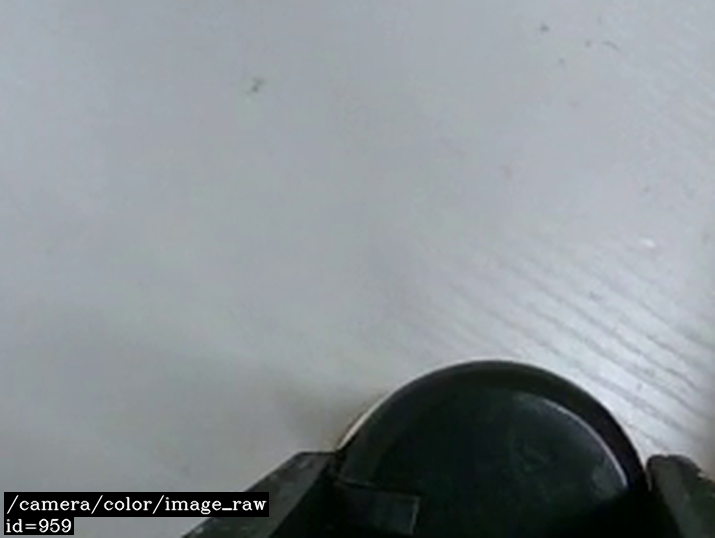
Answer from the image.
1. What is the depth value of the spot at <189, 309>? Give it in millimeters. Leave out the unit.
235
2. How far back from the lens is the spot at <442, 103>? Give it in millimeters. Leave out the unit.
245
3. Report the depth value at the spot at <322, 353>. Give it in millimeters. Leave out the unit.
235
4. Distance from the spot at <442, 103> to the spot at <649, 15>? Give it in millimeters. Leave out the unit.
55
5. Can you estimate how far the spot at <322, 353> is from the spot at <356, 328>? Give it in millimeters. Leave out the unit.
9
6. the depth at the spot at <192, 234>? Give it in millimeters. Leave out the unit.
237
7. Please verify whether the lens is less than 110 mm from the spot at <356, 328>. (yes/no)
no
